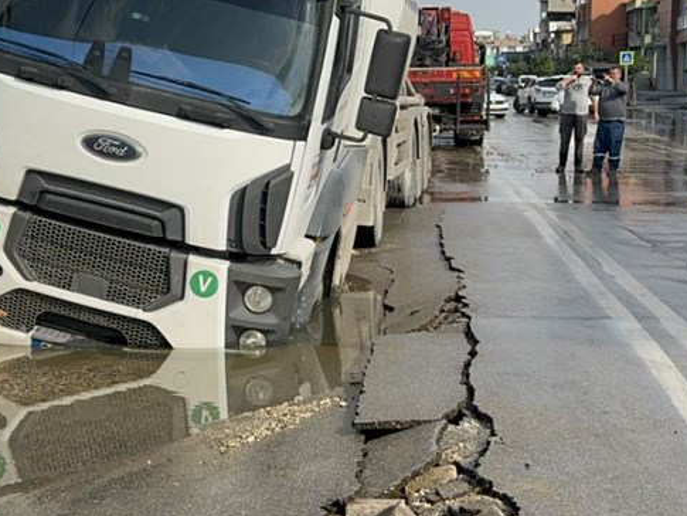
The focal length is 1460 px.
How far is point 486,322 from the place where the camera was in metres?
9.90

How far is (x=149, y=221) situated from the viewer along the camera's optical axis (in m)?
8.42

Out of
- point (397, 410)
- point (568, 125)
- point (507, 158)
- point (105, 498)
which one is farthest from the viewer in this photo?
point (507, 158)

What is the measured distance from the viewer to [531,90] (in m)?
64.8

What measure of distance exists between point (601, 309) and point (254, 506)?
518 cm

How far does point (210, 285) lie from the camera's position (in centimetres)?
863

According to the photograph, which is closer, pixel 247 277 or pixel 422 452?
pixel 422 452

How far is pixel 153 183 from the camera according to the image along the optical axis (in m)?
8.39

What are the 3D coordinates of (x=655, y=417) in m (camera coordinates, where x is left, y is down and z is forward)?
(-1.52, 0.78, 7.23)

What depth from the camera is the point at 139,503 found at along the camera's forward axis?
5881mm

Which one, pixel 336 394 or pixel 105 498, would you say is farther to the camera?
pixel 336 394

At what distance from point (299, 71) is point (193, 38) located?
652 millimetres

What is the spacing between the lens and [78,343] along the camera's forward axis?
9.01 metres

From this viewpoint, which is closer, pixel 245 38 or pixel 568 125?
pixel 245 38

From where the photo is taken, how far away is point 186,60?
334 inches

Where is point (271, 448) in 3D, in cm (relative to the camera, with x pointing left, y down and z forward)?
(34, 89, 683)

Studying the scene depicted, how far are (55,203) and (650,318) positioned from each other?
4183mm

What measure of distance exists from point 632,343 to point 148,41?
138 inches

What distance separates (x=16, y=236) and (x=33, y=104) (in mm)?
791

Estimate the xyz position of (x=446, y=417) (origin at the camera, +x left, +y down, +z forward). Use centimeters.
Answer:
(-50, 77, 715)

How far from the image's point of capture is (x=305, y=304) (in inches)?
364

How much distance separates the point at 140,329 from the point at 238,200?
1.01 meters

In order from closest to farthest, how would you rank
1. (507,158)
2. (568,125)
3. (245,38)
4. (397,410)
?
1. (397,410)
2. (245,38)
3. (568,125)
4. (507,158)
